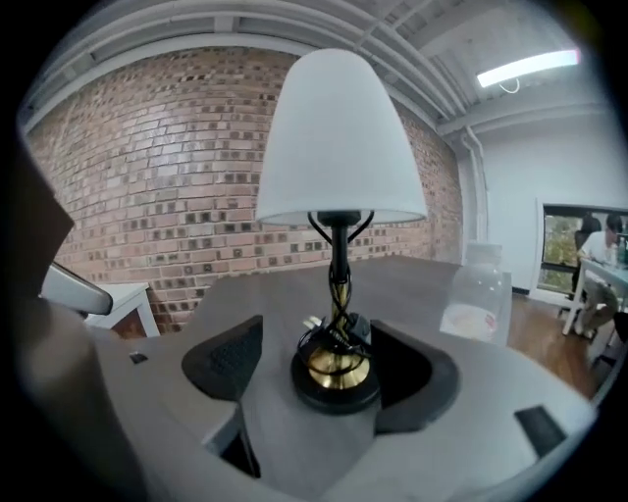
What depth does the camera see the lamp at (x=340, y=147) at in m? Roughly is fine.
Answer: 0.08m
Which is the closer of the two, the surface at (x=440, y=229) or the surface at (x=374, y=292)?
Answer: the surface at (x=374, y=292)
How far off is the surface at (x=291, y=291) from whoever took this picture in m? Roughly is fine.
Answer: 0.49m
Find the distance between the surface at (x=442, y=250) and the camera. Answer in m. Roughly is fine.
Answer: 1.52m
Which has more distance from the camera: the surface at (x=395, y=258) or the surface at (x=207, y=263)?
Answer: the surface at (x=395, y=258)
How far into the scene is the surface at (x=358, y=280), counting from the camera in m? Roughly is fine.
Answer: 0.56m
